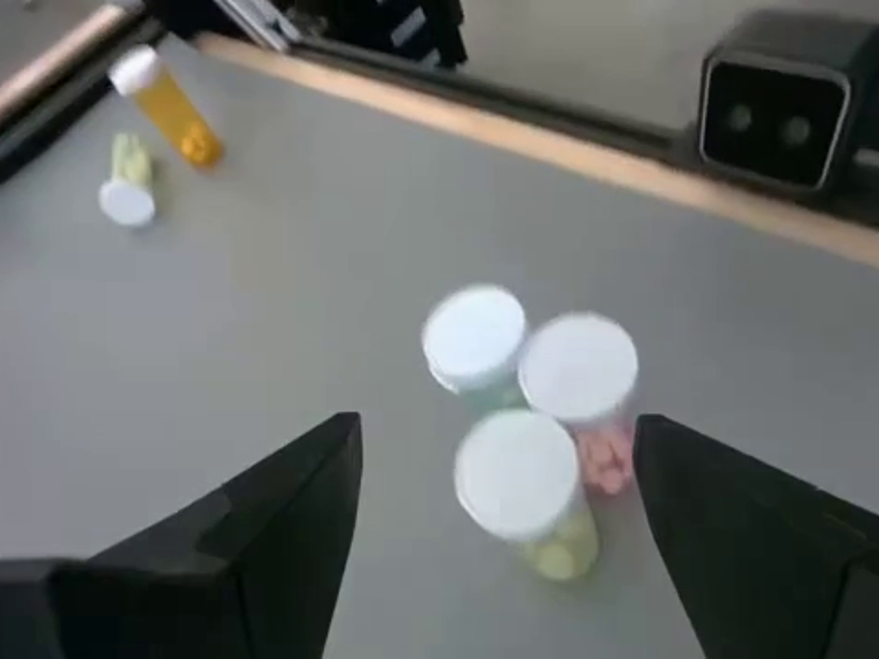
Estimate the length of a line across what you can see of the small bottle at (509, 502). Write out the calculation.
True size: about 2.4 cm
Edges: (467, 514), (579, 484)
Size in the image = sqrt((579 - 467)^2 + (514 - 484)^2) = 116 px
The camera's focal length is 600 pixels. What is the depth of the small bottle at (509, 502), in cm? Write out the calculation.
Distance from the camera = focal length * true size / size in the image = 600 * 2.4 / 116 = 12.4 cm
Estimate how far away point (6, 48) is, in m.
0.64
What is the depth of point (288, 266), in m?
0.27
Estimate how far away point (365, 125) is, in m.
0.31
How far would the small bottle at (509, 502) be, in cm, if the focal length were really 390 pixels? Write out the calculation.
Distance from the camera = focal length * true size / size in the image = 390 * 2.4 / 116 = 8.1 cm
